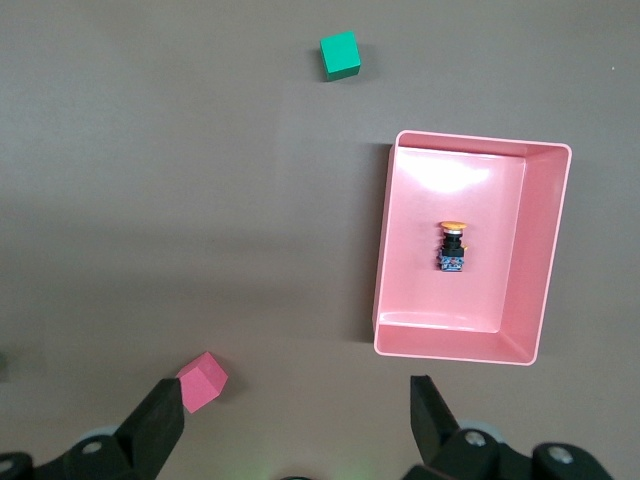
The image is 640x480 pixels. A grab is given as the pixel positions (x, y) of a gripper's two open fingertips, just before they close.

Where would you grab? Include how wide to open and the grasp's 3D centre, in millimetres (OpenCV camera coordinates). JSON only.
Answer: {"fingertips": [[432, 245], [466, 246]], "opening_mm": 55, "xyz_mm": [208, 7, 633]}

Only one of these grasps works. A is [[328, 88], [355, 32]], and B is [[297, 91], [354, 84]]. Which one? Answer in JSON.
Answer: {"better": "A", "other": "slips"}

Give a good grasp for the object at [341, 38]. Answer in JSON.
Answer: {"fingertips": [[317, 64], [362, 52]]}

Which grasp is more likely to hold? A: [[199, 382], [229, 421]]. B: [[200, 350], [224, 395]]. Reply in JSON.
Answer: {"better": "B", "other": "finger_hits_object"}

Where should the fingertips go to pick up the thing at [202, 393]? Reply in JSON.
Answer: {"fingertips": [[182, 388], [226, 367]]}

